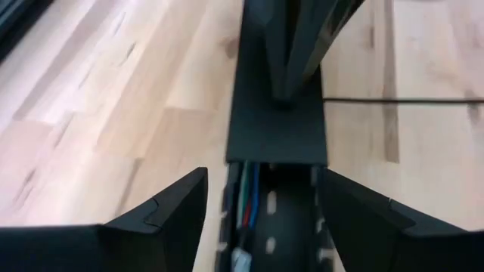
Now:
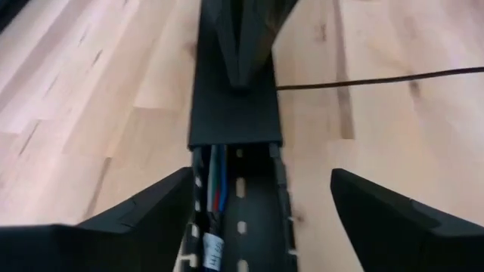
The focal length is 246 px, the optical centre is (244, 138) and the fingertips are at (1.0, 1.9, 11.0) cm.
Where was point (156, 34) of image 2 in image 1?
[192, 27]
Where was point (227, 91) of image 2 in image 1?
[269, 101]
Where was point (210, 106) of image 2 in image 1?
[250, 119]
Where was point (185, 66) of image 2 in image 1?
[221, 65]
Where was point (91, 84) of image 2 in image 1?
[124, 77]
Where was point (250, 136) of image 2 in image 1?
[292, 156]
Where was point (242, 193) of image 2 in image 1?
[273, 208]
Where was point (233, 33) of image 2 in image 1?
[284, 44]
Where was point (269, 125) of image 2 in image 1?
[314, 146]
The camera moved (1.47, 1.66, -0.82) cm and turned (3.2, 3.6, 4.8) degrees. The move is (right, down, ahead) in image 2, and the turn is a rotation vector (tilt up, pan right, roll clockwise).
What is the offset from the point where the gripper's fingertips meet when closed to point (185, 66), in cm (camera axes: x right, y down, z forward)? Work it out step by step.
Same point in image 1: (221, 65)
Lens distortion: small
Corrected for the turn = (221, 65) rotated by (-3.2, -3.6, -4.8) degrees = (200, 82)
Parallax in y = 82 - 66 = 16 px
Pixels from centre = 82 - 138 = -56 px
Depth = (focal length · move down - pixels from centre · move ahead) / parallax = (246 · 1.66 - (-56) · (-0.82)) / 16 = (408.36 - 45.92) / 16 = 362.44 / 16 = 22.7 cm
Right of the camera = (x - centre x) · depth / focal length = (185 - 244) · 22.7 / 246 = -5.4 cm
Down from the camera = (y - centre y) · depth / focal length = (66 - 138) · 22.7 / 246 = -6.6 cm
From the fingertips = (right, down, depth) - fingertips = (-5.4, -6.6, 22.7) - (1.0, 1.9, 11.0) = (-6.4, -8.5, 11.7) cm
Would closing now pinch that exact spot? no
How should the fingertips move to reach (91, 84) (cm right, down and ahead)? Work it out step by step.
Same point in image 1: (124, 77)
Lens distortion: small
Corrected for the turn = (124, 77) rotated by (-3.2, -3.6, -4.8) degrees = (101, 101)
Parallax in y = 101 - 84 = 17 px
Pixels from centre = 101 - 138 = -37 px
Depth = (focal length · move down - pixels from centre · move ahead) / parallax = (246 · 1.66 - (-37) · (-0.82)) / 17 = (408.36 - 30.34) / 17 = 378.02 / 17 = 22.2 cm
Right of the camera ≈ -14.0 cm
Down from the camera ≈ -5.0 cm
From the fingertips = (right, down, depth) - fingertips = (-14.0, -5.0, 22.2) - (1.0, 1.9, 11.0) = (-15.0, -6.9, 11.2) cm
Would closing now pinch that exact spot? no
